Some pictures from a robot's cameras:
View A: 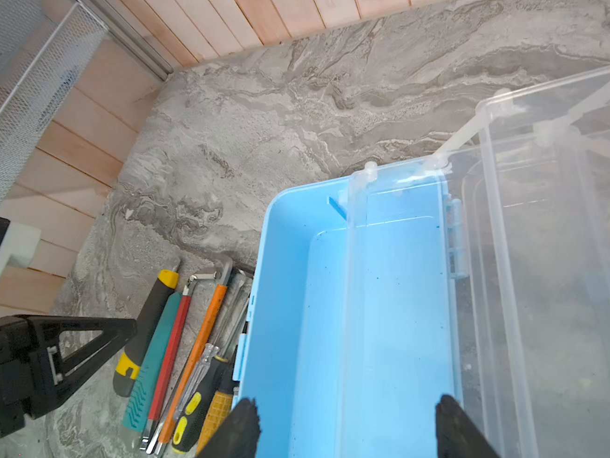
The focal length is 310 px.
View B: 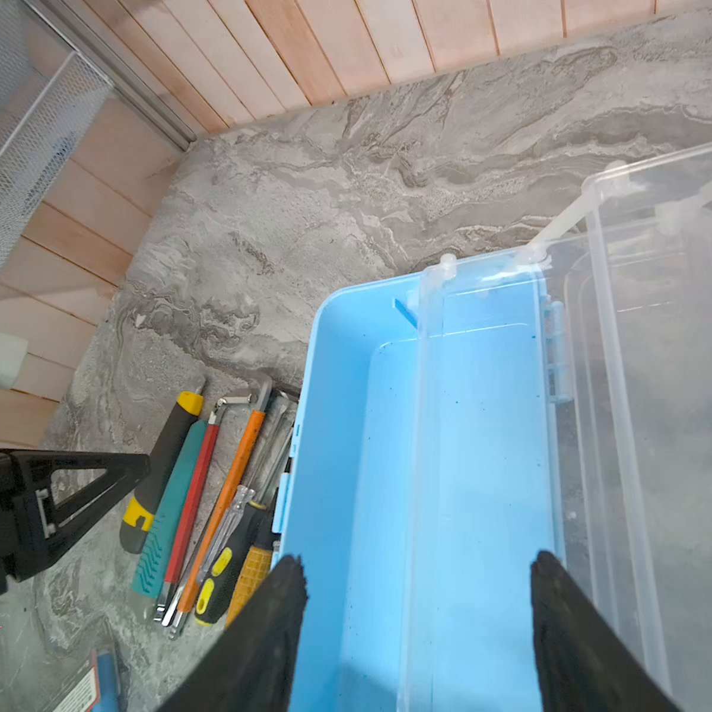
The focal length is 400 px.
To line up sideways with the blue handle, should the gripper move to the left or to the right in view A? Left.
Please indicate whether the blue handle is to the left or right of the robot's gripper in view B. Left.
